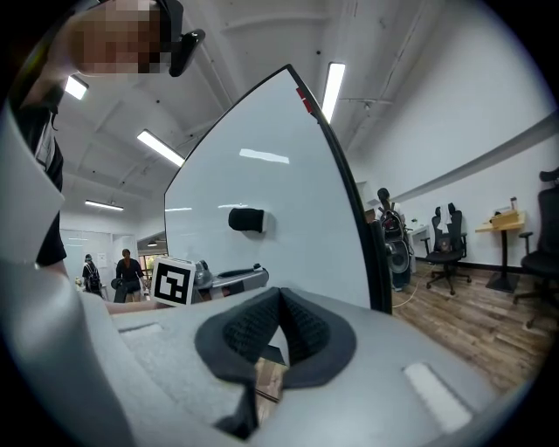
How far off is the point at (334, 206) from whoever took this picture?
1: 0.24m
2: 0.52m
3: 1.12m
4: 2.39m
1: 0.24m

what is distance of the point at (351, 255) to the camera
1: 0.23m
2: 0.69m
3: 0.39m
1: 0.23m

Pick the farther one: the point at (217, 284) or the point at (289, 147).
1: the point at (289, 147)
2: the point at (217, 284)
1: the point at (289, 147)

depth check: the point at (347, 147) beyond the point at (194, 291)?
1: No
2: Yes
2: Yes

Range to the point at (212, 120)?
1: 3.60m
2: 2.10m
2: 2.10m

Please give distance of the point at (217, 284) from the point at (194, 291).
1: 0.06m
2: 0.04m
2: 0.04m

